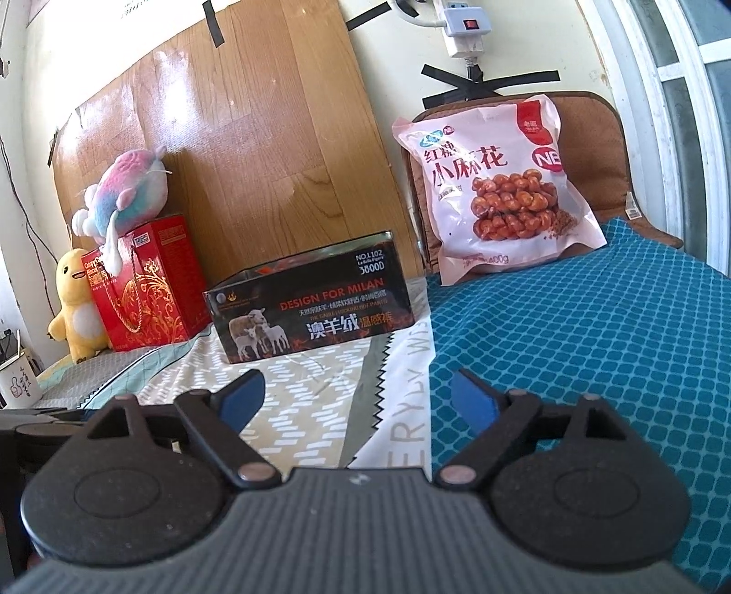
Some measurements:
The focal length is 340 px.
### Range to the surface at (419, 331) (centimeters)?
27.9 centimeters

### Next, the distance between the surface at (515, 111) and the surface at (244, 232). (Unit: centimeters)
45.1 centimeters

### Check which of the surface at (515, 111) and the surface at (148, 145) is farther from the camera.
The surface at (148, 145)

### More than 80 centimeters between the camera and the surface at (244, 232)? Answer yes or no.
No

### What's the depth to the surface at (88, 285) (centimeters)?
48.5 centimeters

### How far away from the viewer does the surface at (442, 339) sit (centimeters)?
26.6 centimeters

### I want to know how far the surface at (338, 280) is from the camera. (Unit: centimeters)
31.0 centimeters

### Judging from the image, how far is the surface at (148, 145) from the surface at (442, 339) (centimeters)?
59.2 centimeters

